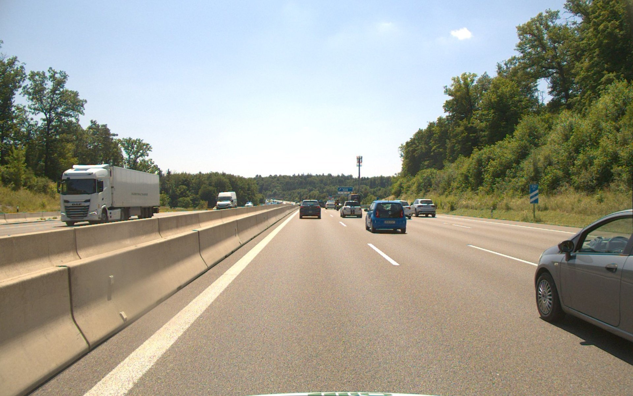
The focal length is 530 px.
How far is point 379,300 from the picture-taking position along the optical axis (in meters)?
8.20

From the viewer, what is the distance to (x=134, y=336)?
5939mm

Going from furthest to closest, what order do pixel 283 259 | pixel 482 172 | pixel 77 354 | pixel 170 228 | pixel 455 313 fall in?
1. pixel 482 172
2. pixel 170 228
3. pixel 283 259
4. pixel 455 313
5. pixel 77 354

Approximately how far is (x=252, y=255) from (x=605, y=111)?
132 feet

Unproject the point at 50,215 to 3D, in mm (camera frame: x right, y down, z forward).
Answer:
(-27737, 2063, 54451)

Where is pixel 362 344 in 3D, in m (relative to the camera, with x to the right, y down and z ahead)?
(0.43, 1.51, 5.63)

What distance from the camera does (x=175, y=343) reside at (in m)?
5.63

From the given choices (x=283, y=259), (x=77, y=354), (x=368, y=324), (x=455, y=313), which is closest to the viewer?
(x=77, y=354)

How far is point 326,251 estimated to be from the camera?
51.3 feet

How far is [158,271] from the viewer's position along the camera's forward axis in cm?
810

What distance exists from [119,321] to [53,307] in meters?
1.30

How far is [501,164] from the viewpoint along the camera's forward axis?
61445 millimetres

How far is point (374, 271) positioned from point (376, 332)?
17.0 feet

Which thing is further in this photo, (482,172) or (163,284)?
(482,172)

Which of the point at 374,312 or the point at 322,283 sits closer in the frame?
the point at 374,312

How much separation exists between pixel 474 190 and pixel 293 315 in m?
64.3

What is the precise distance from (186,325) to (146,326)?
18.2 inches

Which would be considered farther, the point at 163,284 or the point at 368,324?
the point at 163,284

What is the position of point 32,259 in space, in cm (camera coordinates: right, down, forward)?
(-496, 105, 912)

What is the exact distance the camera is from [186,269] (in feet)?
31.4

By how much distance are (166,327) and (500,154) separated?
60384 millimetres

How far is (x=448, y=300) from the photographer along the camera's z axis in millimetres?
8100

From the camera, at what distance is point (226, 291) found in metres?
8.85
